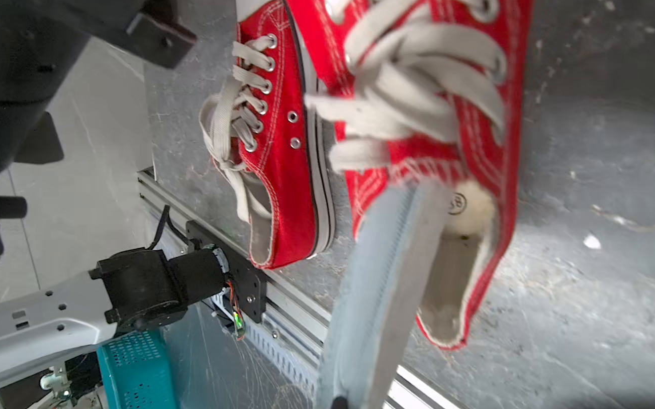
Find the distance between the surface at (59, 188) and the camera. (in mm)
It's 626mm away.

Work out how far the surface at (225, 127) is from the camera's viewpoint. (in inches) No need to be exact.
Its depth is about 10in.

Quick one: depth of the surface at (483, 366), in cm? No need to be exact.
Roughly 24cm from the viewpoint.

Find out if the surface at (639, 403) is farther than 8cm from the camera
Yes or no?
yes

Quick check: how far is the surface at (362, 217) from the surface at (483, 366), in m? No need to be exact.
~0.21m

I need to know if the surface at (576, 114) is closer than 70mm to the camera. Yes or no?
no

